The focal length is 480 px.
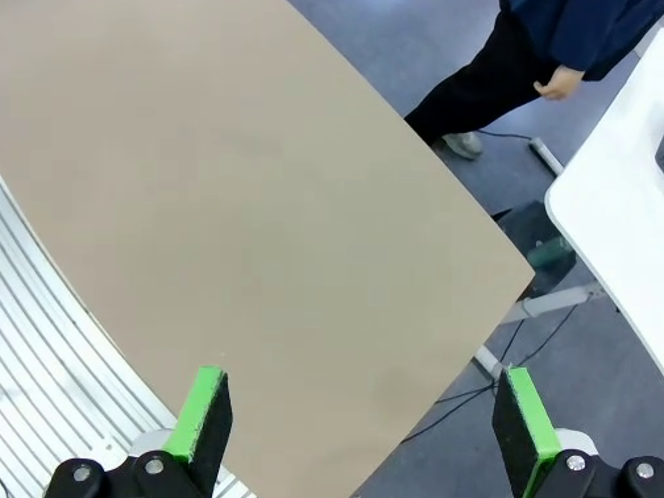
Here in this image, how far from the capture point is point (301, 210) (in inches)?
28.40

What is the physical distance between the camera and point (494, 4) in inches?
92.99

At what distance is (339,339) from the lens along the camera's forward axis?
683mm

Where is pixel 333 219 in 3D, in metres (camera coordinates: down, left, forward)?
(-0.046, -0.003, 0.733)

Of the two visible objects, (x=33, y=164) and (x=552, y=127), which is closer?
(x=33, y=164)

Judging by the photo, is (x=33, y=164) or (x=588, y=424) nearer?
(x=33, y=164)

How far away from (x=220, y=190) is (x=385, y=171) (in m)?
0.272

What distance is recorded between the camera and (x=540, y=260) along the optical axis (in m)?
1.363

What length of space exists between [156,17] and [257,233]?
444mm

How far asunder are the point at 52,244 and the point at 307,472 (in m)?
0.484

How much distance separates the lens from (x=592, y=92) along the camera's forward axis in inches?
93.55

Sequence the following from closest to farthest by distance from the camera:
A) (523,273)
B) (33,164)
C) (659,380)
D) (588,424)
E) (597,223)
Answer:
(33,164) → (523,273) → (597,223) → (588,424) → (659,380)

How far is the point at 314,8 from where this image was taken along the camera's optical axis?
6.472ft

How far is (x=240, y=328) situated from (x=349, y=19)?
1800mm

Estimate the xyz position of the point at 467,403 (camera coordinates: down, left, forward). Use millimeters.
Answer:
(577, -501, 1668)

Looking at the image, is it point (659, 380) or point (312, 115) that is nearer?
point (312, 115)

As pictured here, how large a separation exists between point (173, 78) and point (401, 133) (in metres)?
0.401

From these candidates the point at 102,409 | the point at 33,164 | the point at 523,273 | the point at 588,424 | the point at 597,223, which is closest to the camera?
the point at 33,164

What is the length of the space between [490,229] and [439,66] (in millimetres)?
1518

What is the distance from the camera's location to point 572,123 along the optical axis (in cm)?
223.9

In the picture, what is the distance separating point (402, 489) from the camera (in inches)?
59.66

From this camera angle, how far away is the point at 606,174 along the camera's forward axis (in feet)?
3.165

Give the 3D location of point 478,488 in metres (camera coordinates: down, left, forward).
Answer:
(0.903, -0.549, 1.589)
